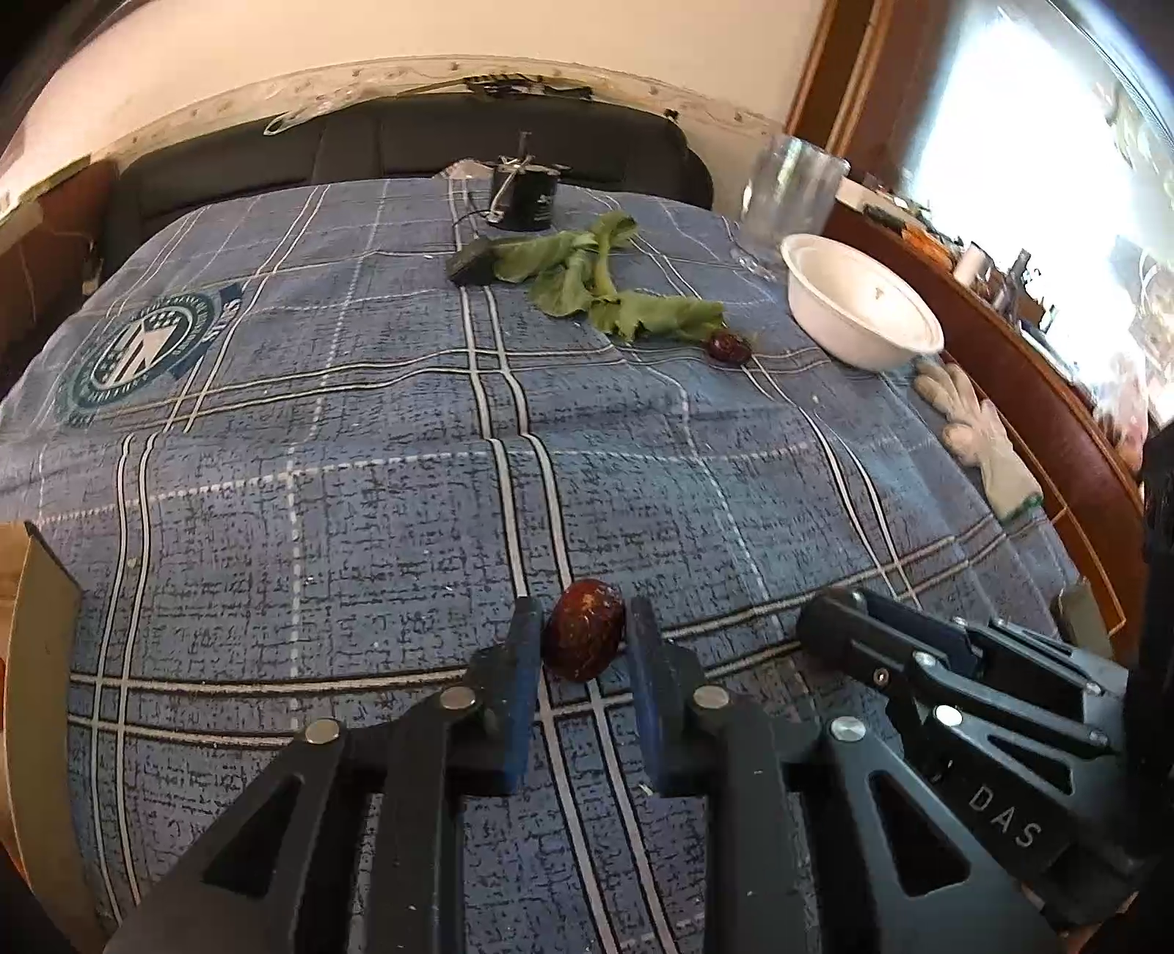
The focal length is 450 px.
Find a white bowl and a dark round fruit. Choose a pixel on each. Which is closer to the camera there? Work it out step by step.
White bowl: pixel (853, 282), depth ≈ 31.6 cm
Dark round fruit: pixel (585, 627), depth ≈ 11.7 cm
Comparison: 11.7 < 31.6
Closer: dark round fruit
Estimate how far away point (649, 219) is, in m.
0.402
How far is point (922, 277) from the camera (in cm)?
56.1
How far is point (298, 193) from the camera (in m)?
0.346
